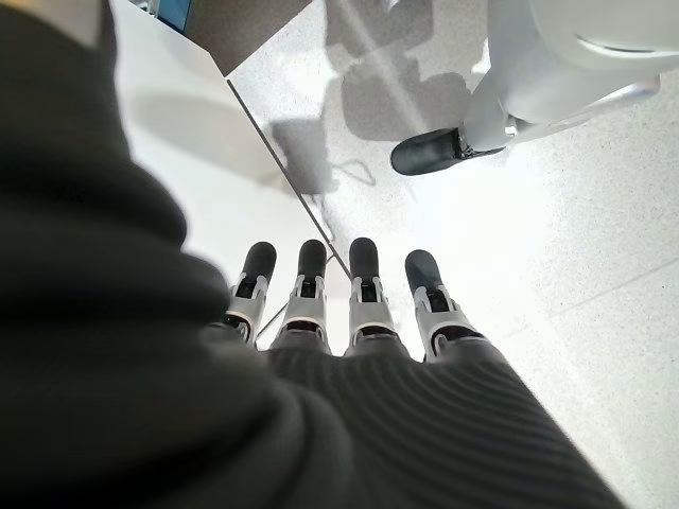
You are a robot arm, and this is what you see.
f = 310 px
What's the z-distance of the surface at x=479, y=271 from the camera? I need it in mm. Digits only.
525
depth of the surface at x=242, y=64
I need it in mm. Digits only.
557
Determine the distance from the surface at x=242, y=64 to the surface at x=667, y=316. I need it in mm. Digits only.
803
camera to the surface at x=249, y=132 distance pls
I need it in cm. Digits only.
47.2
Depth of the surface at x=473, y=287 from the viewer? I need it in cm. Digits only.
53.0
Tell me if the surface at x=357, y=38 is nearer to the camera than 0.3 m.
no
